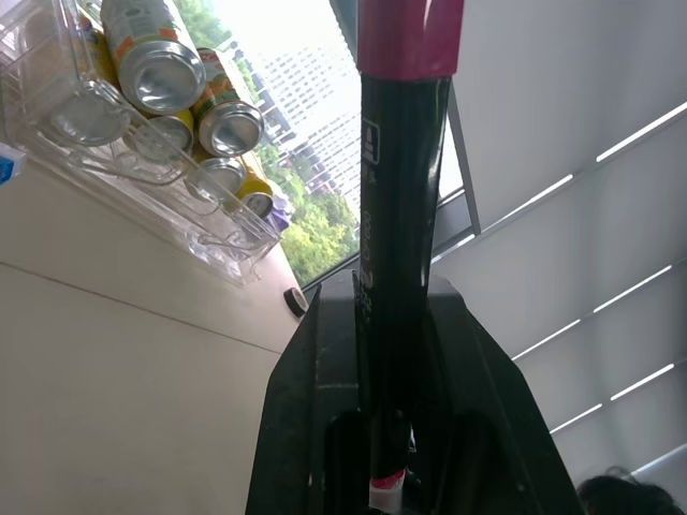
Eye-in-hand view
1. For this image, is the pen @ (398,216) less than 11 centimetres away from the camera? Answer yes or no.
yes
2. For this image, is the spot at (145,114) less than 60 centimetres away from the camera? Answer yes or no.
yes
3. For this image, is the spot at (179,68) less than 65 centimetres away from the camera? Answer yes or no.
yes
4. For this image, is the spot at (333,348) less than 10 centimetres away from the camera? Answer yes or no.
yes
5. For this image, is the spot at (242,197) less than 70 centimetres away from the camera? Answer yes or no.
yes
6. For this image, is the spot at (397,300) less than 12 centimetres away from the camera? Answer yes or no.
yes
